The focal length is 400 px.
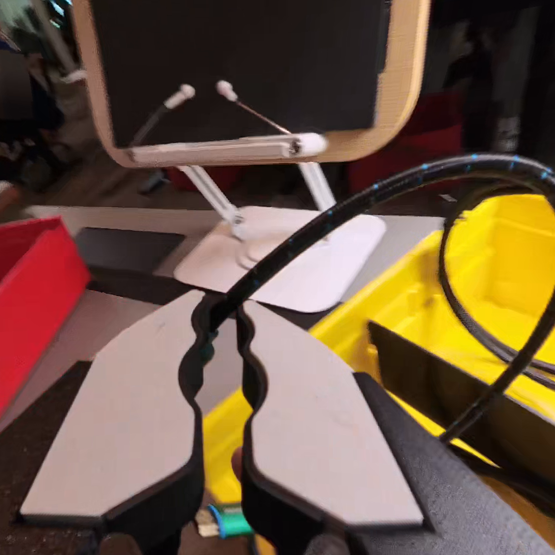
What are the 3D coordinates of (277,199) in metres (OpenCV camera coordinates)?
(-0.023, -0.371, 2.090)

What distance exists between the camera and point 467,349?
0.340m

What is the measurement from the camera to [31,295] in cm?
44.7

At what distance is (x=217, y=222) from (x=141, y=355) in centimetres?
52.8

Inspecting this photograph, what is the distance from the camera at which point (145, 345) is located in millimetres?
96

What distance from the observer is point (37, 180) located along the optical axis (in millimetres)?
3470

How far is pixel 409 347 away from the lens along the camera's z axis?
0.843ft

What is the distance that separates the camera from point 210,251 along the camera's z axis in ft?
1.781

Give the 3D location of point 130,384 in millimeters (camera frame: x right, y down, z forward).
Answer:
(-33, 24, 83)

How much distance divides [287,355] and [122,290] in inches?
19.05

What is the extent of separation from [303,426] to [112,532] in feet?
0.129

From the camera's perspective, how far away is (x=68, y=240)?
1.696 feet

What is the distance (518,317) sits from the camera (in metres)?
0.353

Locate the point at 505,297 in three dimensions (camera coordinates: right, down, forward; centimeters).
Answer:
(18.4, 2.1, 36.0)

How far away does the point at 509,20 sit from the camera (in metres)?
1.643

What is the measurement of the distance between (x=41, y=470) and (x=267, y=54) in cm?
33.8
